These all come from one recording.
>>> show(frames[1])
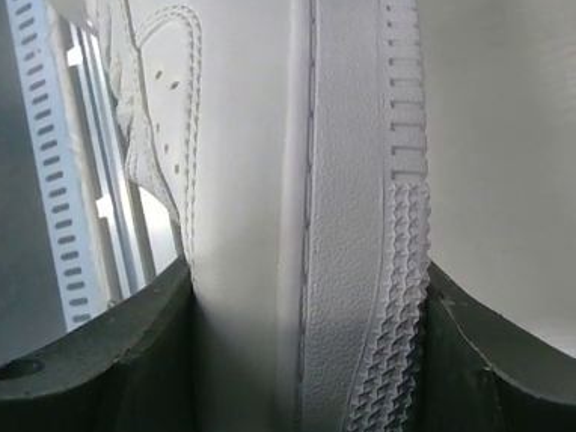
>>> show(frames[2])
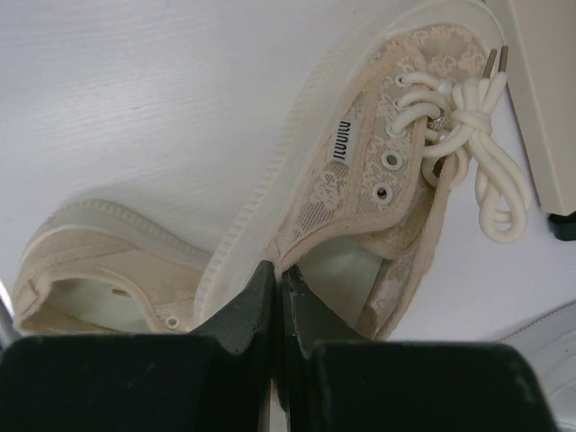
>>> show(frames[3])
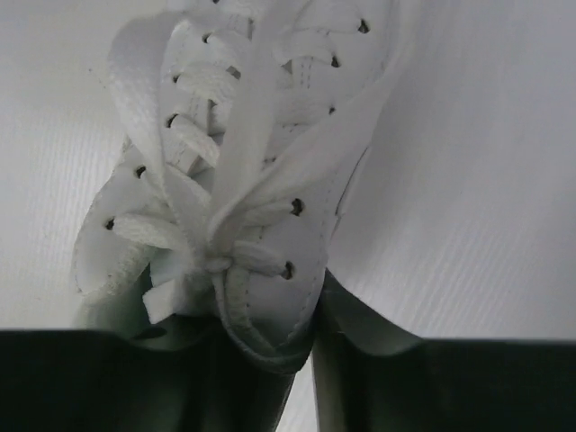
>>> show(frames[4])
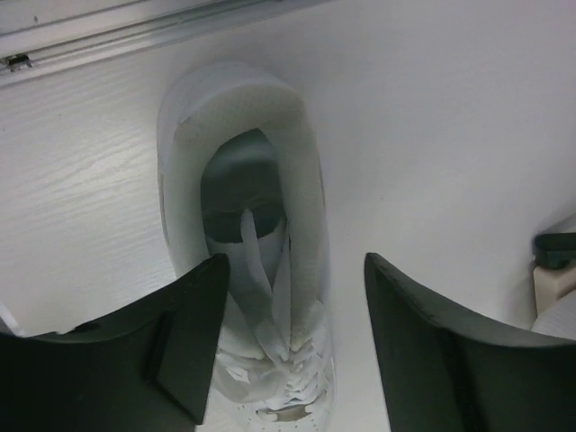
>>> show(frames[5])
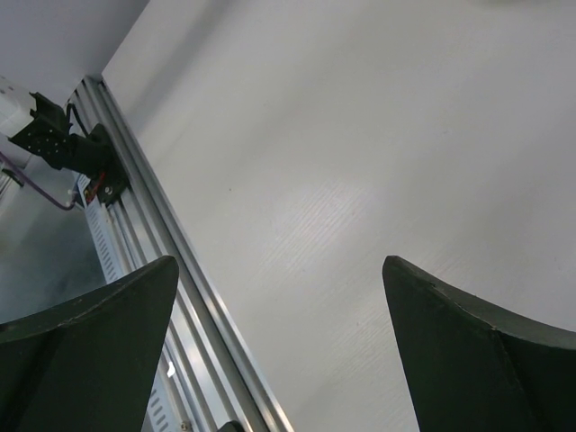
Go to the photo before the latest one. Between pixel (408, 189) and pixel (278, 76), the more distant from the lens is pixel (408, 189).
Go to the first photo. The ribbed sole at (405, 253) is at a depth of 10.5 cm.
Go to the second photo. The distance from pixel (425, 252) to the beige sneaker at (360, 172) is 4.2 cm.
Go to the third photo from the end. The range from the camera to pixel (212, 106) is 10.1 cm.
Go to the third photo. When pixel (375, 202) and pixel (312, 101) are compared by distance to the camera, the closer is pixel (312, 101).
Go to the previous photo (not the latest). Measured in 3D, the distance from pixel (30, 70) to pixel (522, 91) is 32.1 cm.
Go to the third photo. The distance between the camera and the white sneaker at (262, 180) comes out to 9.4 cm.
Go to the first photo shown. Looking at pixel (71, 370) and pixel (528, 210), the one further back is pixel (528, 210).
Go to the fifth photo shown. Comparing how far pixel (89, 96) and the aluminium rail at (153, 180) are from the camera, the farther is pixel (89, 96).
